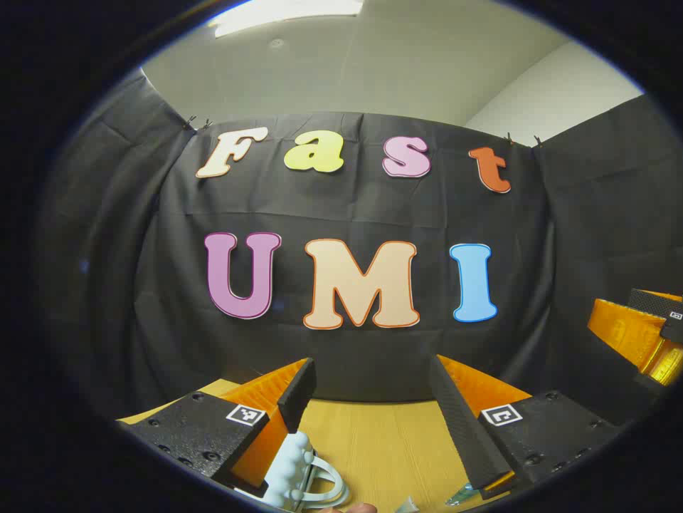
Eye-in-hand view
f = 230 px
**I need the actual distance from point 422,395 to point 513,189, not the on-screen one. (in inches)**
37.9 inches

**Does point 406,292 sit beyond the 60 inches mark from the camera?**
no

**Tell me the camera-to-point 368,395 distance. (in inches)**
23.4 inches

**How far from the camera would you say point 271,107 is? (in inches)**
75.0 inches

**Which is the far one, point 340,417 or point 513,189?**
point 513,189

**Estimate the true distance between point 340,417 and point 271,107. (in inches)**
112.2 inches

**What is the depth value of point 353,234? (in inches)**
26.6 inches

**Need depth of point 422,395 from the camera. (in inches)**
22.6 inches

